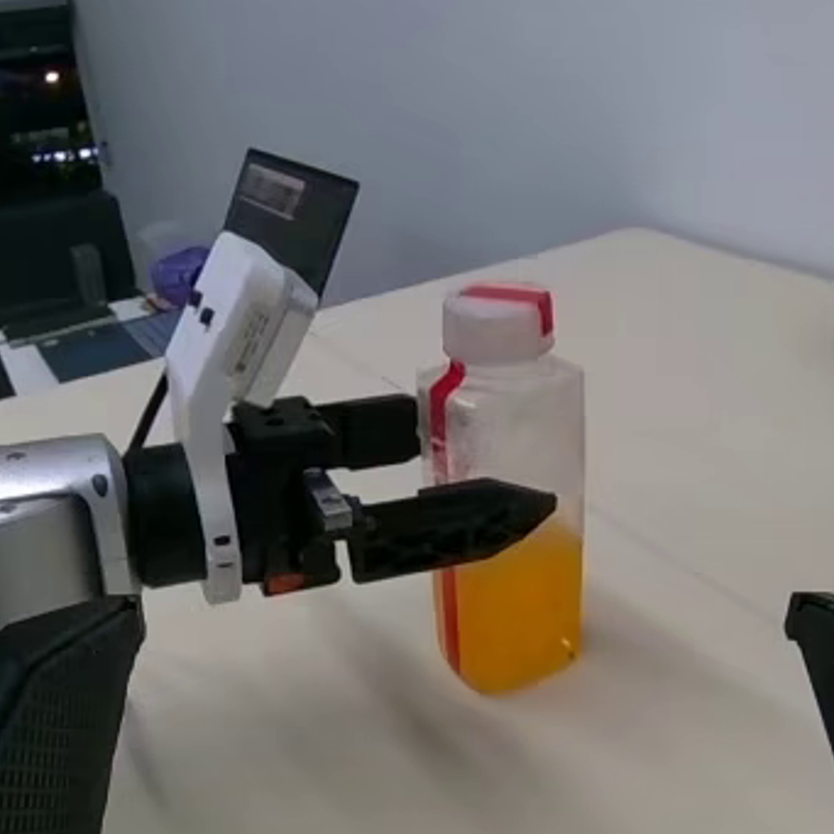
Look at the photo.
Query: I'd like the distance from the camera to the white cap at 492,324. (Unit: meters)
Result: 0.322 meters.
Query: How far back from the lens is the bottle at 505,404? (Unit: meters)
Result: 0.328 meters.
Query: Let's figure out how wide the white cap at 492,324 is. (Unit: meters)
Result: 0.037 meters.
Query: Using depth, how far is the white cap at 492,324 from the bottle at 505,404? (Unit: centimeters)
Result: 2.7 centimeters.
